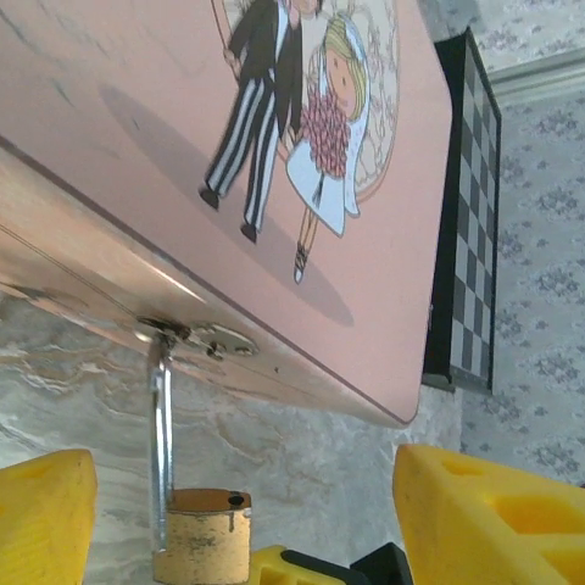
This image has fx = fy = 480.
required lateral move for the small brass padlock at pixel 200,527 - left
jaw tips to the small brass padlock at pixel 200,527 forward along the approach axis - 22mm
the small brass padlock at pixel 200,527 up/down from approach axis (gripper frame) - 44mm down
